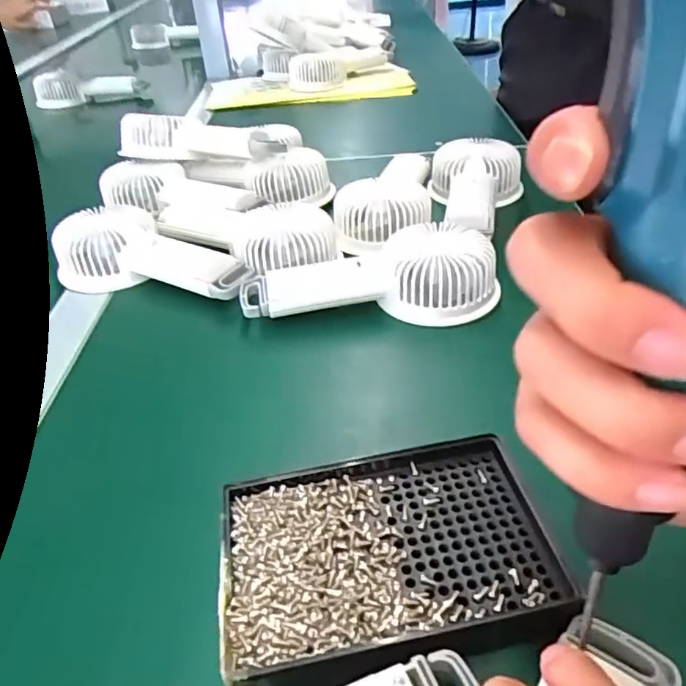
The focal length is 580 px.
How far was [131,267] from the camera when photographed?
1.486 ft

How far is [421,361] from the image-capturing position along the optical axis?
37.5 centimetres

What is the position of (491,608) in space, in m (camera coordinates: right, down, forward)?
(0.058, 0.104, 0.226)

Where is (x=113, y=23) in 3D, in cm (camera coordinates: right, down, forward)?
(-63.5, -88.4, 159.9)

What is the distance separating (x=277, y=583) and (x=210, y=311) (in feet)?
0.783

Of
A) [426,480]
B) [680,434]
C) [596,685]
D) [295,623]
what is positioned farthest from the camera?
[426,480]

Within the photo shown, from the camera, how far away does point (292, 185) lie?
0.536 meters

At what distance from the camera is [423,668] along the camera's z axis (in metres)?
0.204

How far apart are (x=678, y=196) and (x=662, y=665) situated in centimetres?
17.3

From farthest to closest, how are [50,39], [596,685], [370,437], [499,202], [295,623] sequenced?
[50,39], [499,202], [370,437], [295,623], [596,685]

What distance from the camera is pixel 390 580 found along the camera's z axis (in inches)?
9.36

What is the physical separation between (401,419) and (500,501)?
80mm

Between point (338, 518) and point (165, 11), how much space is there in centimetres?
225.3

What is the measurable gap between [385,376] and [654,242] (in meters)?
0.243

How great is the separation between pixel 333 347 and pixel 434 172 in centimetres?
25.4

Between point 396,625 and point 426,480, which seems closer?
point 396,625

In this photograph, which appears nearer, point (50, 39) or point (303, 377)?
point (303, 377)

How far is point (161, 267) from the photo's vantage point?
447 mm

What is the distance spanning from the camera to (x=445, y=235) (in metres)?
0.415

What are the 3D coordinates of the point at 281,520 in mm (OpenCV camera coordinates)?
(-28, 80, 259)

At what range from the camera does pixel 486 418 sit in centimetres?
32.8

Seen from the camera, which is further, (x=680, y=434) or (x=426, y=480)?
(x=426, y=480)

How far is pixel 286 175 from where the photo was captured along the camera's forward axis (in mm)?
540
